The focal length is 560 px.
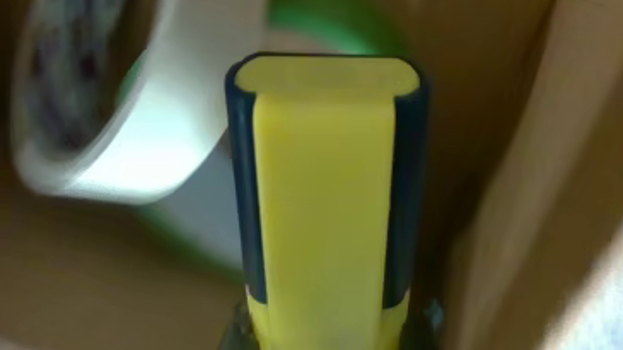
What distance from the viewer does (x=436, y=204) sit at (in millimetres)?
217

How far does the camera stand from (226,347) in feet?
0.261

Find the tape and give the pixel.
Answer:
(125, 36)

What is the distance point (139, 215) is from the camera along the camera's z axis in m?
0.240

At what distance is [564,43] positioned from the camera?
165 millimetres

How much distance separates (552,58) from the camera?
171 mm

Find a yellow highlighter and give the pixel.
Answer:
(330,224)

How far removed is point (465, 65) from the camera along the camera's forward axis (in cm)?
18.8

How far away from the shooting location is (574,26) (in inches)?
6.38

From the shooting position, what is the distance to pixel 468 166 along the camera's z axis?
0.206 m
